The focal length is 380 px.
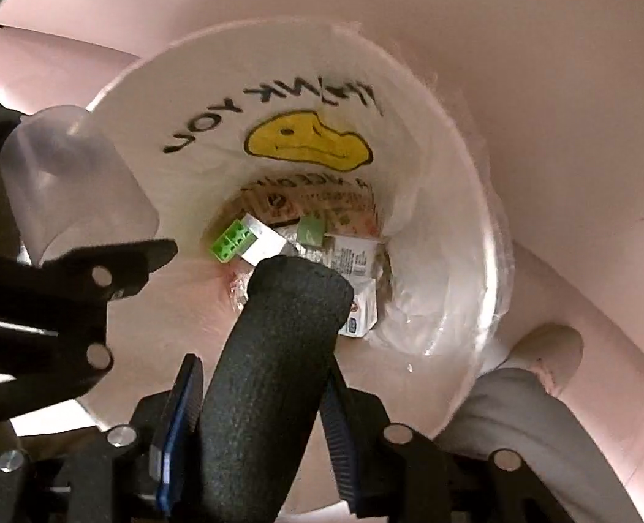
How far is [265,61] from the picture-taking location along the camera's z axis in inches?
7.04

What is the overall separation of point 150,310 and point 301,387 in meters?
0.25

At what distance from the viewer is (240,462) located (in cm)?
7.9

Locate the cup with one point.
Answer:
(72, 192)

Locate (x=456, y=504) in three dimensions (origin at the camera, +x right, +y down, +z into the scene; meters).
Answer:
(0.031, 0.051, 0.065)

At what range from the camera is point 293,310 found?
0.10 m

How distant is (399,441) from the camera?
0.244 ft

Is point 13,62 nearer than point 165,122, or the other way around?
point 165,122

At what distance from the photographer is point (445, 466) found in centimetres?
6.8

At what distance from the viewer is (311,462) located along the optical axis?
0.18 metres

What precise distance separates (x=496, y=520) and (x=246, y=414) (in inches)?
2.47

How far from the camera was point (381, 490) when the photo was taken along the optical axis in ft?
0.21

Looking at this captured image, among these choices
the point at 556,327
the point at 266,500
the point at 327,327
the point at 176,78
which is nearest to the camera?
the point at 266,500

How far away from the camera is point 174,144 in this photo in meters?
0.26

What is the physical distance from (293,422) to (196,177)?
0.926ft

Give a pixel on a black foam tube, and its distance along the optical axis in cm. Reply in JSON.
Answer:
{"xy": [268, 394], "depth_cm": 8.8}

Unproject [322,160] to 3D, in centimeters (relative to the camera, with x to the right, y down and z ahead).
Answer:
(0.1, -7.6, 27.8)

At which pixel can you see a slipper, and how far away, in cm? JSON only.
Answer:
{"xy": [556, 351], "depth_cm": 38.5}

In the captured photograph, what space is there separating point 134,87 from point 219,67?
5.1 centimetres

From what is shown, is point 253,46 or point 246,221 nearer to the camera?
point 253,46
